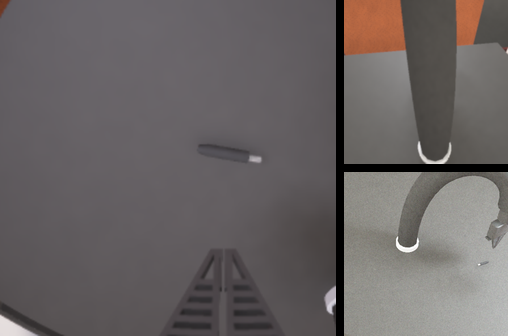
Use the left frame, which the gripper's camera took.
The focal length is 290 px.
Please verify whether the lens is less than 3.6 inches from the plug seen at <227, 154>.
=> No
Please verify whether the lens is less than 20 inches from the surface at <11, 37>.
=> Yes
Please verify whether the lens is less than 17 inches from the surface at <83, 75>.
=> Yes
Please verify whether the lens is less than 4.4 inches from the surface at <112, 126>.
=> No
Please verify whether the lens is less than 6.5 inches from the surface at <3, 185>.
=> No
Please verify whether the lens is less than 7 inches from the surface at <143, 160>.
=> No
